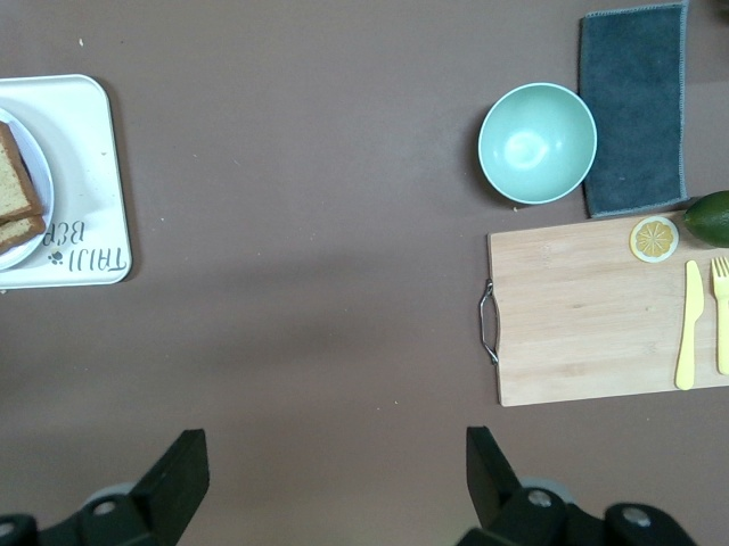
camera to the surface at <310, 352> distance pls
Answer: 601 millimetres
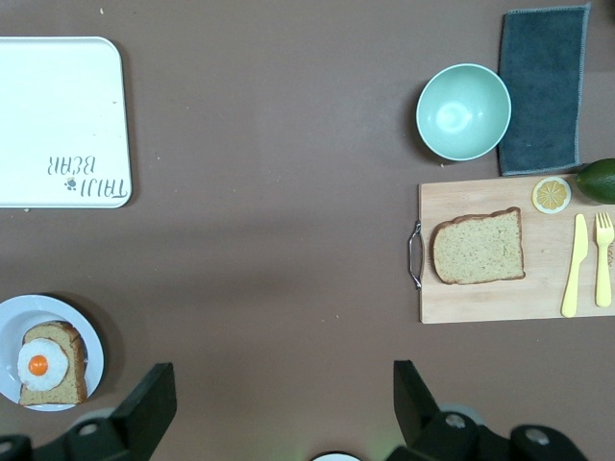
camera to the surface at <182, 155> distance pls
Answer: 604 millimetres
